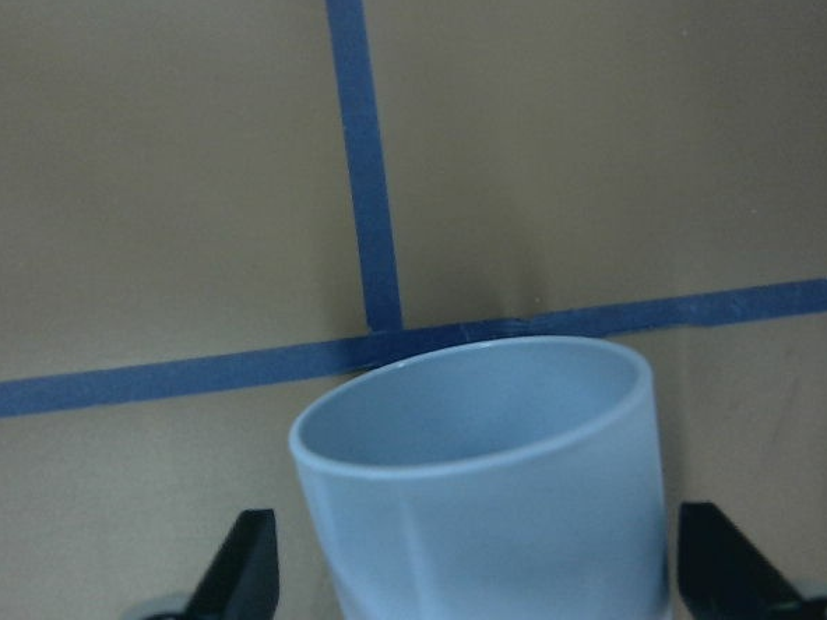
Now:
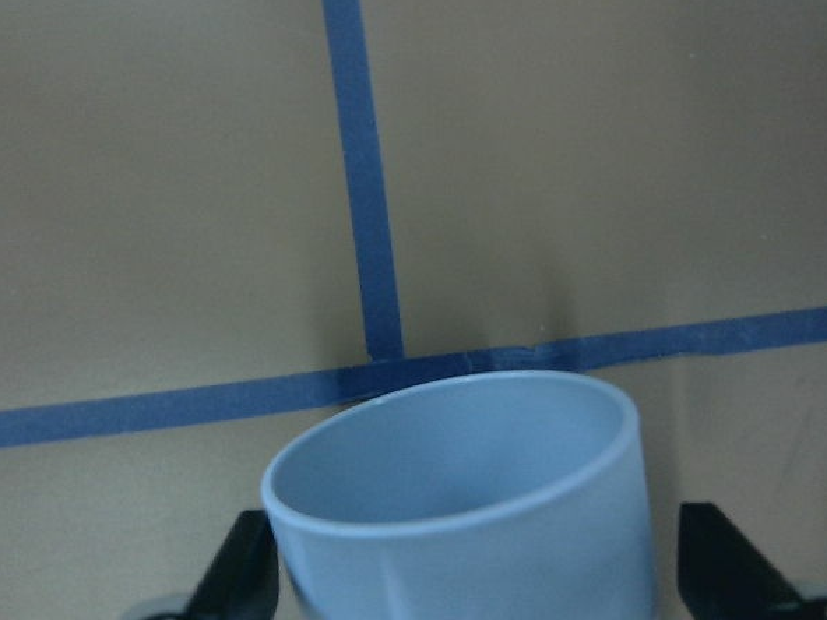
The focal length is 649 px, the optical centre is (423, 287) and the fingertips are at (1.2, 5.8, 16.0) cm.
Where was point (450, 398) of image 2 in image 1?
[468, 361]
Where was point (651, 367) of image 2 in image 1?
[643, 338]
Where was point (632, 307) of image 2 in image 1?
[624, 281]
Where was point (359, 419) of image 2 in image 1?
[380, 381]
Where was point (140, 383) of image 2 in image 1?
[146, 353]
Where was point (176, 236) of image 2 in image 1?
[180, 211]
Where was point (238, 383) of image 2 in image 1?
[241, 353]
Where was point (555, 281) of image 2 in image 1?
[550, 256]
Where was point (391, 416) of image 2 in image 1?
[411, 378]
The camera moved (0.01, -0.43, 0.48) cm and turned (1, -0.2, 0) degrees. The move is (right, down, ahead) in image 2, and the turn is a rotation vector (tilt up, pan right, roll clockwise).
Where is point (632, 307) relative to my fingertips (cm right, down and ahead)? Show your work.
In image 1: (624, 281)
Lens distortion: small
Without the rotation = (624, 281) rotated by (-1, 0.2, 0) degrees = (626, 292)
Shift in y = 292 - 307 = -15 px
Pixels from centre = 292 - 287 = 5 px
Depth = (focal length · move down - pixels from centre · move ahead) / shift = (649 · (-0.43) - 5 · 0.48) / (-15) = (-279.07 - 2.4) / (-15) = -281.47 / (-15) = 18.8 cm
Right of the camera = (x - centre x) · depth / focal length = (632 - 423) · 18.8 / 649 = 6.1 cm
Down from the camera = (y - centre y) · depth / focal length = (307 - 287) · 18.8 / 649 = 0.6 cm
Offset = (right, down, depth) - fingertips = (6.1, 0.6, 18.8) - (1.2, 5.8, 16.0) = (4.9, -5.2, 2.8) cm
Between the fingers? no
